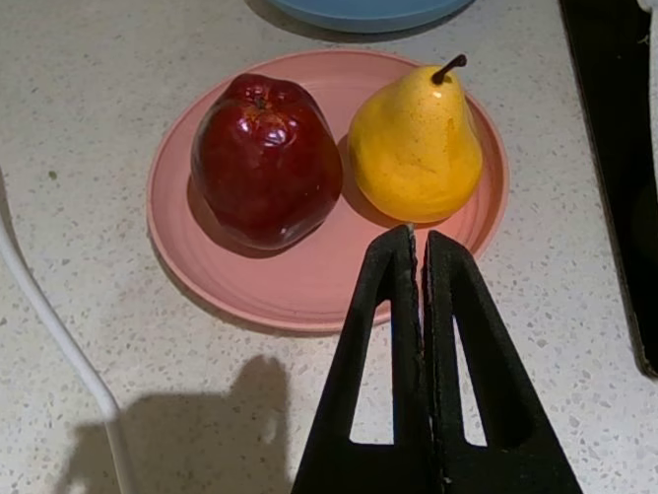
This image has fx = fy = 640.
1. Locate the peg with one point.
I can't tell, because I don't see any peg.
2. Give a pixel on a red apple, and its distance along the optical axis in millimeters.
(263, 162), 286 mm
3. Need the closer of the pink plate at (307, 282) and pixel (190, 53) to the camera.
the pink plate at (307, 282)
